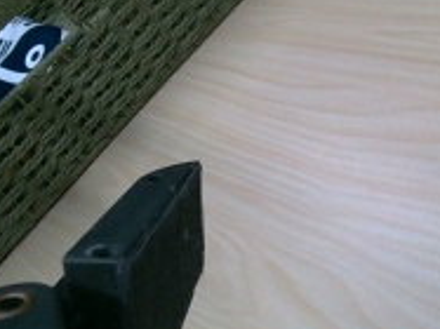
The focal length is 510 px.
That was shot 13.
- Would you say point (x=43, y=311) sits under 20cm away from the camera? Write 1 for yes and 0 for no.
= 1
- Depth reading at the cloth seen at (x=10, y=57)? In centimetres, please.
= 42.8
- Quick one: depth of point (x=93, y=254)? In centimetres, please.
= 7.0
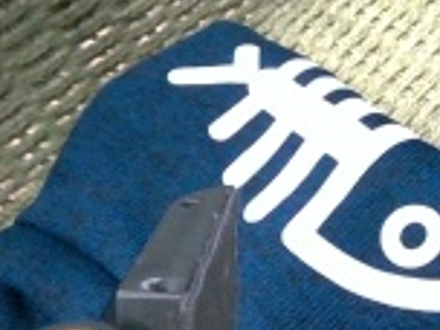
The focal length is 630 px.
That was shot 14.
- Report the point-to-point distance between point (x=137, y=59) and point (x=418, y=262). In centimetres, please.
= 18.9
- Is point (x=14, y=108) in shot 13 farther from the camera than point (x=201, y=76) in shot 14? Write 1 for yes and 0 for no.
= 1
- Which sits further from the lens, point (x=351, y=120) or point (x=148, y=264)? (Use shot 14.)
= point (x=351, y=120)
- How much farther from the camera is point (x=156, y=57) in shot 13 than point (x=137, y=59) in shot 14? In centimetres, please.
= 7.4
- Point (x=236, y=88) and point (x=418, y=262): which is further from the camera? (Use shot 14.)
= point (x=236, y=88)
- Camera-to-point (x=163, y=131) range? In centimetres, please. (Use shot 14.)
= 24.6
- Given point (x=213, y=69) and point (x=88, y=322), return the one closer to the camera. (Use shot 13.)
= point (x=88, y=322)
